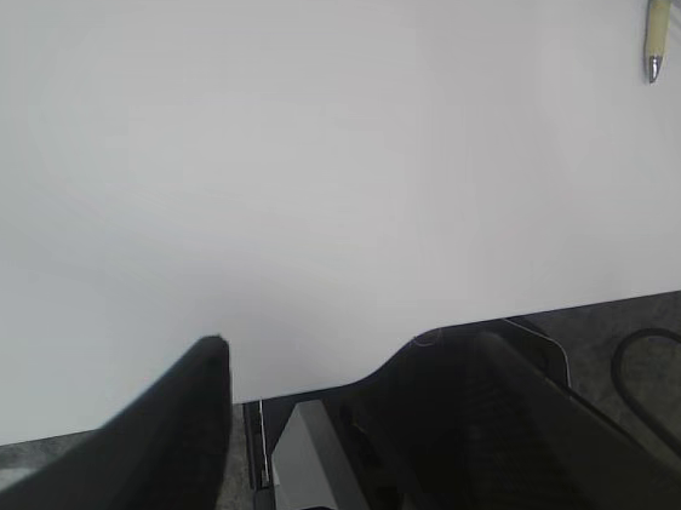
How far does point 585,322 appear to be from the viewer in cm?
142.9

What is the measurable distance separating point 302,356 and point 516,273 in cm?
14.2

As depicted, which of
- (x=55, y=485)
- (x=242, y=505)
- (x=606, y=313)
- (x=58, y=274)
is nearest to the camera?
(x=55, y=485)

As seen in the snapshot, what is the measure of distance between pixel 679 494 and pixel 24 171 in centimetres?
33.2

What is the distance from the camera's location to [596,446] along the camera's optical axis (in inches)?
3.18

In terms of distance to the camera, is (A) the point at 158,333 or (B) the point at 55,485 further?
(A) the point at 158,333

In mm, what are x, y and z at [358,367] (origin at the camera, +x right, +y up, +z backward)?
(10, -67, -358)

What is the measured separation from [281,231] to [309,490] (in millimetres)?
652

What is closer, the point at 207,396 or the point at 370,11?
the point at 207,396

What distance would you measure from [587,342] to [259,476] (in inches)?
32.32

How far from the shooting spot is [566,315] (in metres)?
1.418

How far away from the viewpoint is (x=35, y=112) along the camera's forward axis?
0.318 metres

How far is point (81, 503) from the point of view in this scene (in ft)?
0.220

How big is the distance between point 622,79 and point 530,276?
139mm

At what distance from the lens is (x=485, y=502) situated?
0.113 metres

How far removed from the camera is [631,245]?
0.385m

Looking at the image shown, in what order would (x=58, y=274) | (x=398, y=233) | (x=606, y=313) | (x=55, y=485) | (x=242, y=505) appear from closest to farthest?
(x=55, y=485) < (x=58, y=274) < (x=398, y=233) < (x=242, y=505) < (x=606, y=313)

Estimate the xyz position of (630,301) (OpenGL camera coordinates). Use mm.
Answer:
(692, -108, -1443)

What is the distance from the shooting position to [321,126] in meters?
0.346

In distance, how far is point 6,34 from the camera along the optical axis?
1.027ft

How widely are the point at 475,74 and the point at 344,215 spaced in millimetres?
118

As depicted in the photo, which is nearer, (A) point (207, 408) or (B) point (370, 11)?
(A) point (207, 408)

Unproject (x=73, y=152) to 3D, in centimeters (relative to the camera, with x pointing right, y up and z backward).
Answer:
(-14.5, 5.6, -32.2)
